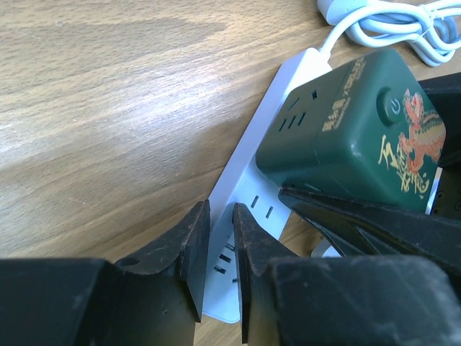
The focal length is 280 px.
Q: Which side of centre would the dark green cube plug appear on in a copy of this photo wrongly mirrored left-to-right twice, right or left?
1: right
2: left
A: 1
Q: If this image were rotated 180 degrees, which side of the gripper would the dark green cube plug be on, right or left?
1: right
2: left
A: 2
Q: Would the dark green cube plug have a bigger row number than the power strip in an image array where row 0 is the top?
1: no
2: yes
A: 1
